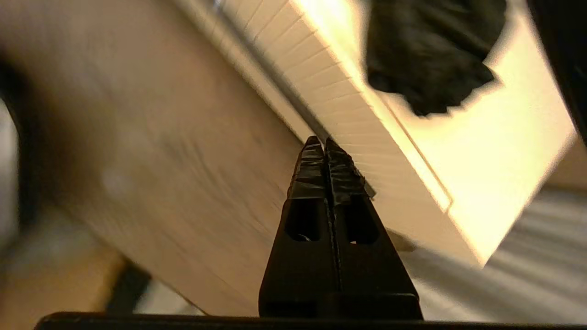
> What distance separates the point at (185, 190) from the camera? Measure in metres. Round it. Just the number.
0.69
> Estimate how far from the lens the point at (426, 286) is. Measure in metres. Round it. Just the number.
0.77
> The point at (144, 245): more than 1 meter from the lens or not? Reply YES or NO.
NO
